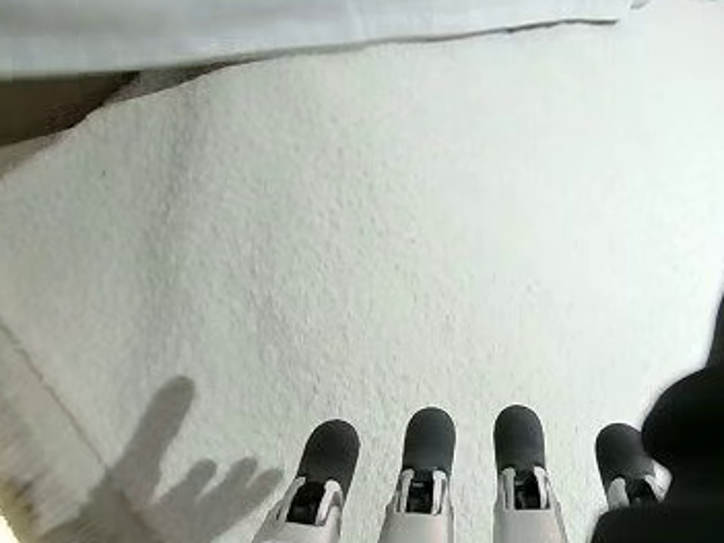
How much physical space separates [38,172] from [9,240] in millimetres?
43

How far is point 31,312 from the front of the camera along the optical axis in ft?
1.297

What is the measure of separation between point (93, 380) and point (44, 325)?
0.142 ft

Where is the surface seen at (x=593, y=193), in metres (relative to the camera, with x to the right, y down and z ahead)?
(0.152, -0.053, 0.400)

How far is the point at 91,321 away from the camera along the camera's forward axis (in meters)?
0.394

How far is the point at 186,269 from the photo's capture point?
1.298 ft

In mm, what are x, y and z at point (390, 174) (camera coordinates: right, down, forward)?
(18, -59, 377)

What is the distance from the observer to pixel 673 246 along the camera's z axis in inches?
16.30

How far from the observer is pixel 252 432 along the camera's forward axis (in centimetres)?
37.1

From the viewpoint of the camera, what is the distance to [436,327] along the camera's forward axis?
36.8cm

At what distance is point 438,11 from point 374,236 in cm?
14.5

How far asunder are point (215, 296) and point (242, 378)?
2.04 inches

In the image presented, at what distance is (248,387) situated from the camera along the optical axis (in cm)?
37.7

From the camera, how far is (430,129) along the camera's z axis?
1.236ft

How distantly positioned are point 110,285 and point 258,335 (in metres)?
0.092

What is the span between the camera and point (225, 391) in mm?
378

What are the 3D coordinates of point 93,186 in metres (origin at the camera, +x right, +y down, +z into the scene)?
(-0.156, -0.051, 0.405)

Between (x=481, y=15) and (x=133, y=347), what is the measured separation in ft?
0.958
